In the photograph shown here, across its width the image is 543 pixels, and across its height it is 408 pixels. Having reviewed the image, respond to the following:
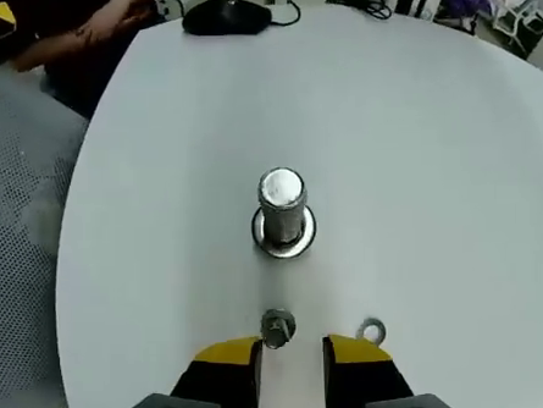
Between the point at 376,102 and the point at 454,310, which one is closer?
the point at 454,310

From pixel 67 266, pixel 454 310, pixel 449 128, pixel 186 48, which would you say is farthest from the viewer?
pixel 186 48

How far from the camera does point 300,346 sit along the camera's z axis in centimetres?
13.5

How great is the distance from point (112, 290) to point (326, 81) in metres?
0.24

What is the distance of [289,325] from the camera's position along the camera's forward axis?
132 millimetres

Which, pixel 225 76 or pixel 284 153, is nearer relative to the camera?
pixel 284 153

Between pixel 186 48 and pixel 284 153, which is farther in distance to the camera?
pixel 186 48

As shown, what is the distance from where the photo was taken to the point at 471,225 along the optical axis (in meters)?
0.15

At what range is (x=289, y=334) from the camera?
0.435 feet

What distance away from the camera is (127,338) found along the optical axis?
0.14 metres

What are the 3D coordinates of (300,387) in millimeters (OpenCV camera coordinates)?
(17, 109, 124)

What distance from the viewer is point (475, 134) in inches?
7.39

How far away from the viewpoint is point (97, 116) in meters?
0.22

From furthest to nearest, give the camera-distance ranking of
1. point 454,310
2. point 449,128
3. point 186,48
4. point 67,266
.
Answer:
1. point 186,48
2. point 449,128
3. point 67,266
4. point 454,310

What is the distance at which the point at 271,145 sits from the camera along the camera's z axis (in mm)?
186

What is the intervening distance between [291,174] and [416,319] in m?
0.12

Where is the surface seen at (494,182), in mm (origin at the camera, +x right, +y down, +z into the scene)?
(201, -25, 168)

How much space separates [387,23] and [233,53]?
215mm

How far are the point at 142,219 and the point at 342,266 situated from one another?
0.14m

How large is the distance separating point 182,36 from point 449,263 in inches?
14.51

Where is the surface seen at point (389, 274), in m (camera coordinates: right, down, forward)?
(0.075, 0.044, 0.147)

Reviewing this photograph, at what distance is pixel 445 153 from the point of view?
7.07 inches

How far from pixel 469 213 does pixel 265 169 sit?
0.16 m
